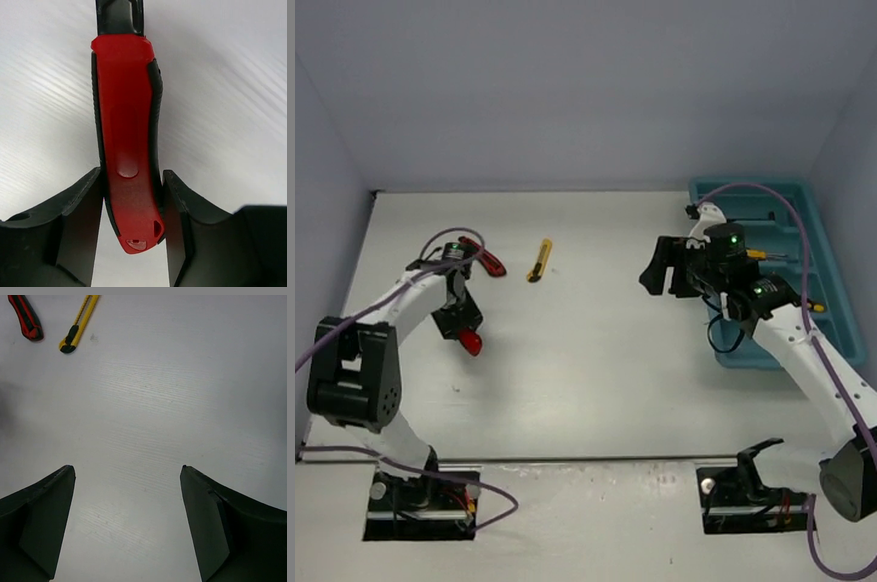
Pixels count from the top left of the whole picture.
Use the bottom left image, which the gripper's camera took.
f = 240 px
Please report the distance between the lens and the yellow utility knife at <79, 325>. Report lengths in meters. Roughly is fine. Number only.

0.41

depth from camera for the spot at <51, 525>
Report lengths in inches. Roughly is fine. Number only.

4

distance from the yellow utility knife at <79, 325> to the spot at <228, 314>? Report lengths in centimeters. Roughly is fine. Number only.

25

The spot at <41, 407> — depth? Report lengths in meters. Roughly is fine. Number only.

0.43

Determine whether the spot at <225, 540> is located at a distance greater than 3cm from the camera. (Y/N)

Y

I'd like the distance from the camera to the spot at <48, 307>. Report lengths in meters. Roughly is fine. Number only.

0.44

